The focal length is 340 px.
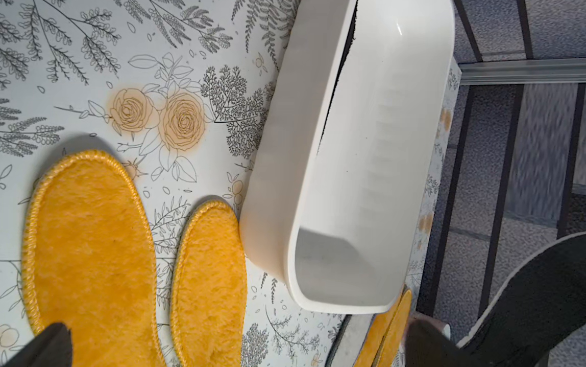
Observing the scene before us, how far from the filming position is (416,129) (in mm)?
455

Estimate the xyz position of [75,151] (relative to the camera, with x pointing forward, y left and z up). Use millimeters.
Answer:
(179, 125, 17)

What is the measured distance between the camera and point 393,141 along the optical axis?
18.24 inches

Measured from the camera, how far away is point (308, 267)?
37.8 centimetres

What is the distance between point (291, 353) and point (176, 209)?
0.23 m

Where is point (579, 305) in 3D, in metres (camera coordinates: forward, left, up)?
(0.373, -0.250, -0.098)

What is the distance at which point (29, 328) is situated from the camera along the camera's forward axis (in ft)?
0.58

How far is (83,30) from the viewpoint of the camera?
16.9cm

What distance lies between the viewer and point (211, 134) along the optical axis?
0.26 m

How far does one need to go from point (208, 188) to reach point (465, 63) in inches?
30.04

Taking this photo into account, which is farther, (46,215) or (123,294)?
(123,294)

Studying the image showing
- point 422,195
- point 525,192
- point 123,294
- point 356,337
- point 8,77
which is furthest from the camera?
point 525,192

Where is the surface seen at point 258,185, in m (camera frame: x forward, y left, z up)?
(0.279, 0.030, -0.001)

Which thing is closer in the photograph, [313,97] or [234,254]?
[313,97]

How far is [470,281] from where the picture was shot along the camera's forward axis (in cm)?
77.6

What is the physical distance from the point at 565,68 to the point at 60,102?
0.88 m

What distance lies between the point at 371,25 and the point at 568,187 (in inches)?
20.95

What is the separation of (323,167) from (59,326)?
321mm

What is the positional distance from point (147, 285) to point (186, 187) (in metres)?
0.07

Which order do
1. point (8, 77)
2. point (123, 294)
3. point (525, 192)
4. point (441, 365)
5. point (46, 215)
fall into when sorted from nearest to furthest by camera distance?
point (441, 365)
point (8, 77)
point (46, 215)
point (123, 294)
point (525, 192)

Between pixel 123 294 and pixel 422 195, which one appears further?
pixel 422 195

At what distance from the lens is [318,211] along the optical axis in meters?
0.40

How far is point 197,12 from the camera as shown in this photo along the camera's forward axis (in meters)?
0.23
